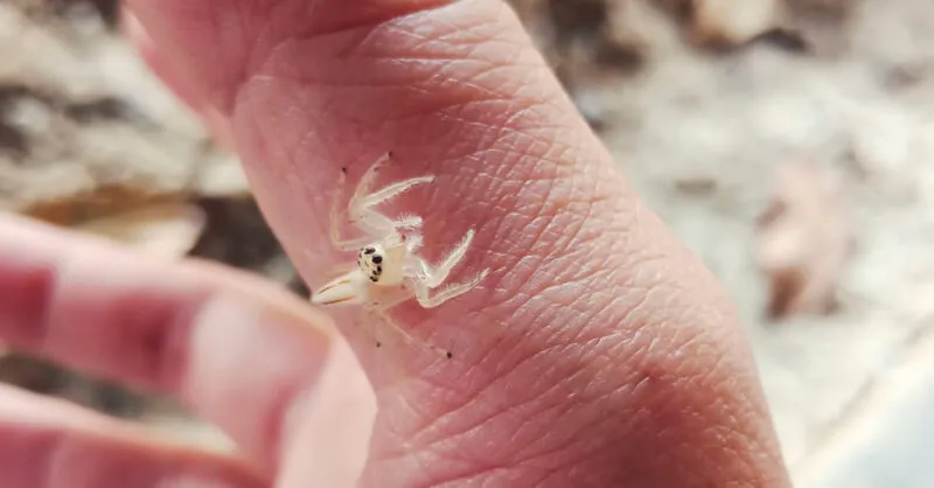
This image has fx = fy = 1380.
I'd like the distance from the camera to the dry leaf seen at <803, 239>. In cm, please. Answer in a sentence.
In this image, the depth of the dry leaf seen at <803, 239> is roughly 37.0 cm.
How much deeper does the surface at <105, 83> sit in the image than the surface at <615, 409>? In cm, please. Answer in a sentence.
Subtracting the depth of the surface at <615, 409> from that of the surface at <105, 83> gives 15.9 cm.
depth from camera for the surface at <723, 162>
In cm, please. Answer in a sentence.
The picture puts the surface at <723, 162> at a depth of 38.7 cm.
how far away is the surface at <473, 355> from the camera in this shot
In cm, please. Answer in a sentence.
The range from the camera to the surface at <473, 355> is 22.9 cm.
Can you measure the surface at <615, 409> to the dry leaf seen at <803, 239>? In cm, please. Answer in a sentence.
In the real scene, the surface at <615, 409> and the dry leaf seen at <803, 239> are separated by 16.4 cm, point to point.
